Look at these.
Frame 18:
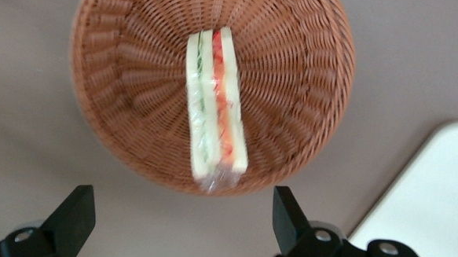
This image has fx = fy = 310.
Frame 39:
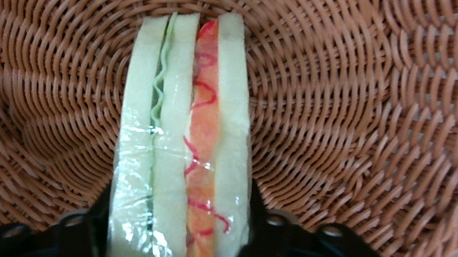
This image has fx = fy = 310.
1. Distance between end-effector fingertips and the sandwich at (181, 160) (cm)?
It measures 5.9cm.
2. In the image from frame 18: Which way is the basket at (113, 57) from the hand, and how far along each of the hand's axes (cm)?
9.7cm to the left, 6.1cm up and 20.3cm forward, relative to the hand.
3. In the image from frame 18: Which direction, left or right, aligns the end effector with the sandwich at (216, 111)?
That's right.
